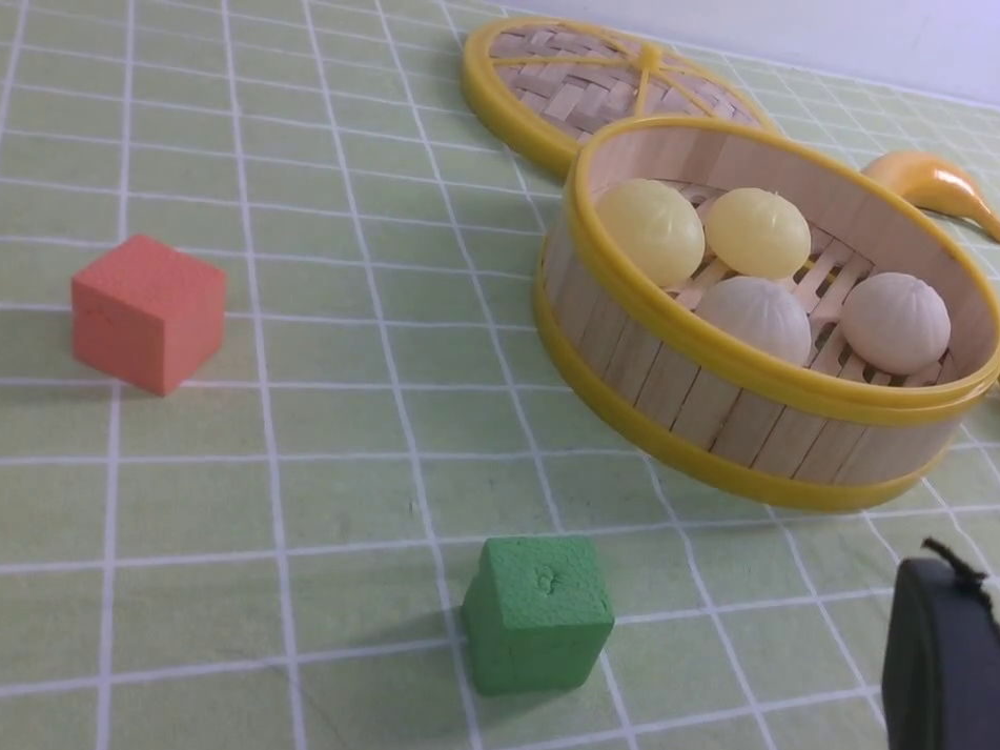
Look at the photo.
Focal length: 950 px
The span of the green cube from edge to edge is 1.8 in.
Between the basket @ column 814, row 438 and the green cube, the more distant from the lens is the basket.
